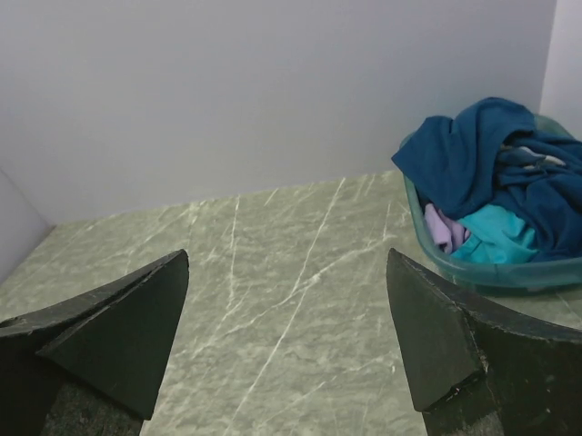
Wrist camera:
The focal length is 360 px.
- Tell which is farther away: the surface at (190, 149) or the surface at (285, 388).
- The surface at (190, 149).
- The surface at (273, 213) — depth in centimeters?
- 72.7 centimeters.
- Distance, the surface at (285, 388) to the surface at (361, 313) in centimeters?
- 14.0 centimeters.
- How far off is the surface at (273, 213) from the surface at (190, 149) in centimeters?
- 22.9 centimeters.
